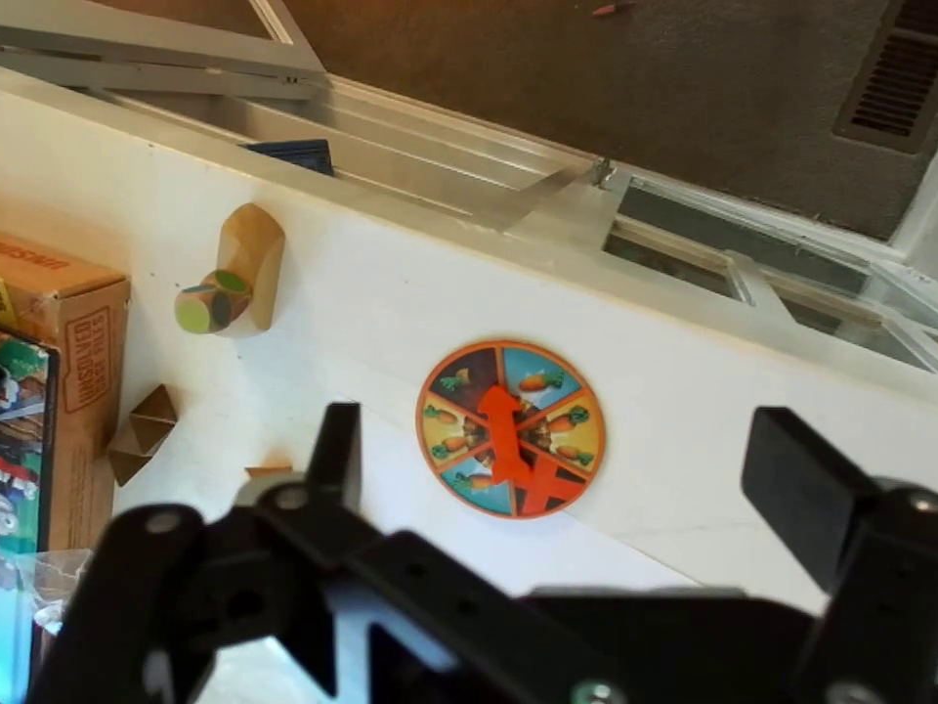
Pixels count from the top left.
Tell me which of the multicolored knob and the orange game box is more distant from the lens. the orange game box
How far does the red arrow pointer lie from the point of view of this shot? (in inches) 14.1 in
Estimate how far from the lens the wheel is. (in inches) 13.8 in
